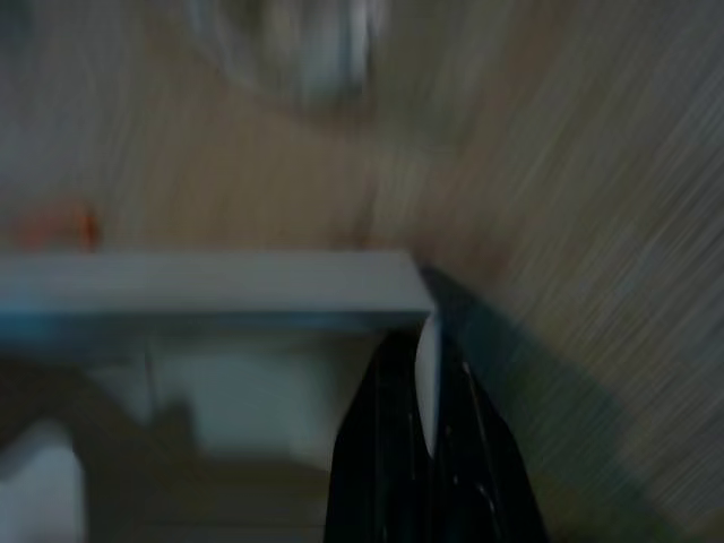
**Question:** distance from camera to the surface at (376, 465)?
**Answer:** 6.5 cm

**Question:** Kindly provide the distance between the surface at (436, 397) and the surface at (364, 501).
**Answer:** 2.0 cm

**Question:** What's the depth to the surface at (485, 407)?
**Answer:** 7.4 cm

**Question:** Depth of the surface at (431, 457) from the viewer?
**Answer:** 6.9 cm

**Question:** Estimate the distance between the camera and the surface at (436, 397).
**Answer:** 7.5 cm

